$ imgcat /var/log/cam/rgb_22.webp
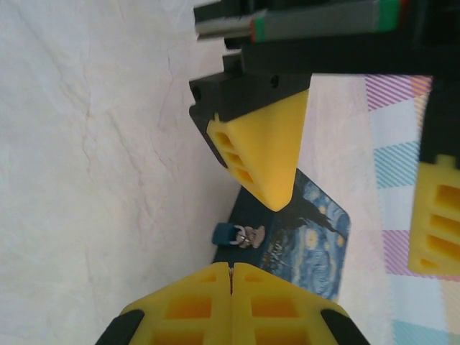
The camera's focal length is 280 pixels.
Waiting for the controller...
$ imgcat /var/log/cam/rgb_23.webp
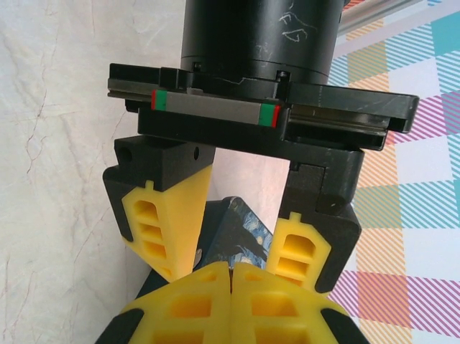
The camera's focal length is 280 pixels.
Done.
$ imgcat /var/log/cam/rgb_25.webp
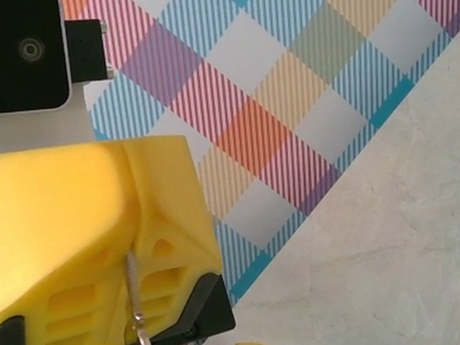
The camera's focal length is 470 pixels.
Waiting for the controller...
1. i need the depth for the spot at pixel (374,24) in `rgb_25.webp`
Its depth is about 28.8 inches.
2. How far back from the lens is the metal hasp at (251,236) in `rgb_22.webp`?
It's 11.1 inches away.
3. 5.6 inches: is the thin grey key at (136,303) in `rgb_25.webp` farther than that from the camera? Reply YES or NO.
NO
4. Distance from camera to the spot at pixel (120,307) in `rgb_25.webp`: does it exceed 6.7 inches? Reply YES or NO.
NO
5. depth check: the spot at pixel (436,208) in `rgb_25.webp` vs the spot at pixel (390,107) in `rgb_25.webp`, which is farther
I think the spot at pixel (390,107) in `rgb_25.webp`.
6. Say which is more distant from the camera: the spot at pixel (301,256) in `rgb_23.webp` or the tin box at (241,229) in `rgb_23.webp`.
The tin box at (241,229) in `rgb_23.webp`.
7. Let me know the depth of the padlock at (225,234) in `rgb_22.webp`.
11.8 inches or so.
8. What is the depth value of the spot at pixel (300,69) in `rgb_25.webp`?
Maybe 28.3 inches.
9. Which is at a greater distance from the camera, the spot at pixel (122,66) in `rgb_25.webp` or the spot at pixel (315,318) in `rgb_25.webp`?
It would be the spot at pixel (122,66) in `rgb_25.webp`.
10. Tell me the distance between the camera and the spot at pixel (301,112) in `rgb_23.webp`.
Depth: 3.2 inches.
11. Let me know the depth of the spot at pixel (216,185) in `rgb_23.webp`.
Depth: 16.0 inches.
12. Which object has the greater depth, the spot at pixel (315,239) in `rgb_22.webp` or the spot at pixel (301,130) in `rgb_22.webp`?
It's the spot at pixel (315,239) in `rgb_22.webp`.
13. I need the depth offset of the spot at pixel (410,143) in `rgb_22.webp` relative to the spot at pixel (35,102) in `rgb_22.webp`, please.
I'd say 13.2 inches.
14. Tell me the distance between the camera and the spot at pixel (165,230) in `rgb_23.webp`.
That's 4.5 inches.
